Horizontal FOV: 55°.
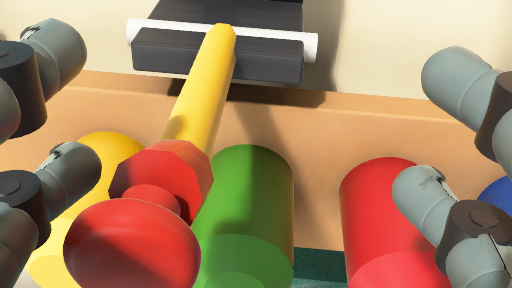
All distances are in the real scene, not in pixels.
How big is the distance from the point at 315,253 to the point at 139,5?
2.282ft

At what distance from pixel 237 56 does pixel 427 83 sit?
0.467ft

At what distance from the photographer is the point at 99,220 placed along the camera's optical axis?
0.105 m

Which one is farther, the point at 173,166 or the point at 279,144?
the point at 279,144

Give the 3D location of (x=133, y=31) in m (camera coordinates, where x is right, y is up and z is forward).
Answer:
(-0.067, 0.061, 0.266)

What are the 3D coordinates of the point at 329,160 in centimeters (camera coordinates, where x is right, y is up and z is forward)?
(4.7, -1.0, 31.0)

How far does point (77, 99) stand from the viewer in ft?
0.971

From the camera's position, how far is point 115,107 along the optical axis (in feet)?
0.976

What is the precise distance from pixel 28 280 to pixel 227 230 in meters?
2.013

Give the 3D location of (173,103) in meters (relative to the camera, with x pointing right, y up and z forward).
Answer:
(-0.049, 0.024, 0.293)

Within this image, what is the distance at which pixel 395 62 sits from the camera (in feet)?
1.303

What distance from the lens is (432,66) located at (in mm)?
120

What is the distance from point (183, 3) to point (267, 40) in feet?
0.228

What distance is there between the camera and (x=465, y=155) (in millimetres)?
301

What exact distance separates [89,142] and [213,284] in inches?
4.74

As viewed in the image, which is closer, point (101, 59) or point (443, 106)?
point (443, 106)

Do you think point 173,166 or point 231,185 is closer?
point 173,166

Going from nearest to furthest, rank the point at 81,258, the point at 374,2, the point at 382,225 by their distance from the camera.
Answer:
1. the point at 81,258
2. the point at 382,225
3. the point at 374,2

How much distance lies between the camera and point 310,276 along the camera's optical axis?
916 millimetres

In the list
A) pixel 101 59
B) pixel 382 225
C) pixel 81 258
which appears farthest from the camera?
pixel 101 59

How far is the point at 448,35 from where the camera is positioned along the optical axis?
381 millimetres

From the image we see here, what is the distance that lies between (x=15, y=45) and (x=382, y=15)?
0.318 metres

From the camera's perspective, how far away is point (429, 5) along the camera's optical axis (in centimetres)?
36.9
